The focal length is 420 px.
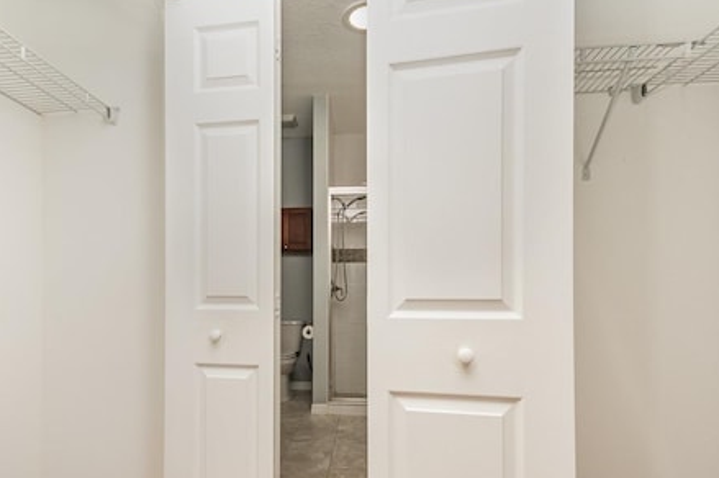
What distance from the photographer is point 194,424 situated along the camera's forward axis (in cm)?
129

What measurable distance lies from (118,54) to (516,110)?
4.91 ft

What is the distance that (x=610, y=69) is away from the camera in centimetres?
150

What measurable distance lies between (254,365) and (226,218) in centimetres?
49

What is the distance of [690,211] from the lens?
1.54 m

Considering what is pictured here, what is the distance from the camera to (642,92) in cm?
158

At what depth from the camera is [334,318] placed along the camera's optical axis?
3.61m

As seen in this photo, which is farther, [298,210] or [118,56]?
[298,210]

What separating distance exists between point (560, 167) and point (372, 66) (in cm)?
54

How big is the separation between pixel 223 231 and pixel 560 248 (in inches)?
38.7

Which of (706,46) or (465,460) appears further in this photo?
(706,46)

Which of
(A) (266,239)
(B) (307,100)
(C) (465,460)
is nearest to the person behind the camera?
(C) (465,460)

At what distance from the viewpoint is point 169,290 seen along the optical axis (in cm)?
136

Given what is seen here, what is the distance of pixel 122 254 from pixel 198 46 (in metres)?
0.82

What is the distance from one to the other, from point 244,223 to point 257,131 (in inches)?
11.9

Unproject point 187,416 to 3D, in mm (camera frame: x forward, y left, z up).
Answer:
(1298, 571, -588)

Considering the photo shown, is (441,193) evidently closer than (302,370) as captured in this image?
Yes

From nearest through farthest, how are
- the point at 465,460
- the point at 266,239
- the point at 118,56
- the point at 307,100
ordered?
the point at 465,460
the point at 266,239
the point at 118,56
the point at 307,100

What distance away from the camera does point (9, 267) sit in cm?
143

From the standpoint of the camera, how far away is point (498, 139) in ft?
3.61

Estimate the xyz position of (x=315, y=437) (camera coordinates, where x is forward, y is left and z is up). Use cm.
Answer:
(281, 32, -140)

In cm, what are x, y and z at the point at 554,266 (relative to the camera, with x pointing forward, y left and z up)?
(105, -46, -7)

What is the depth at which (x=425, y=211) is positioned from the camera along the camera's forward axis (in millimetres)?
1104
